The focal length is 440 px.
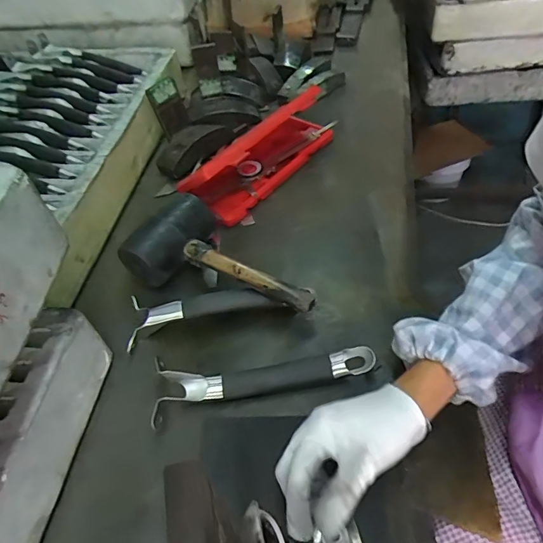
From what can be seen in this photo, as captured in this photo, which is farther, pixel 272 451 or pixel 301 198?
pixel 301 198

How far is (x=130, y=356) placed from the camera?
0.49 meters

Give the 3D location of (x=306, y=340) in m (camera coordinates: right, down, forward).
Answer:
(0.038, 0.075, 0.471)

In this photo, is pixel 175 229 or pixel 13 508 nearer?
pixel 13 508

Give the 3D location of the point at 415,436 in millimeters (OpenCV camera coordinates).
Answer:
(113, 129, 342)

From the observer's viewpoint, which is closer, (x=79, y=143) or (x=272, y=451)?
(x=272, y=451)

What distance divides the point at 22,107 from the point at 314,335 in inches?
22.33

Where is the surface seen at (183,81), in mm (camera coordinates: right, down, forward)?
(-169, -365, 840)

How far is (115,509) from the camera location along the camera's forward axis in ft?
1.27

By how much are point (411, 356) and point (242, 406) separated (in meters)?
0.17

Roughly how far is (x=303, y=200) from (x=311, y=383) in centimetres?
29.3

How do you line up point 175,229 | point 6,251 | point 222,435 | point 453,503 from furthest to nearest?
point 175,229, point 222,435, point 453,503, point 6,251

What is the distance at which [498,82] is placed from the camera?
1.18 m

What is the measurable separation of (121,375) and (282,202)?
12.53 inches

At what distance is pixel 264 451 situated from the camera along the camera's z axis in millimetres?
399

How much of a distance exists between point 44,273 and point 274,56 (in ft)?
2.31

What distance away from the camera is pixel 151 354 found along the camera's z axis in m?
0.49

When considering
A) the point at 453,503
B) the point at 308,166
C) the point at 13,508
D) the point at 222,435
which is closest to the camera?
the point at 13,508

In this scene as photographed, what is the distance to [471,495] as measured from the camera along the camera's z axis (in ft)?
1.25

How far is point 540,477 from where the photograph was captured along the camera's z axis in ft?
1.18

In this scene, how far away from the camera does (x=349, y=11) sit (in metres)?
1.06

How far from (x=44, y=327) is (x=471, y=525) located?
41.6 cm

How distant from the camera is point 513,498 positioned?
0.40 m
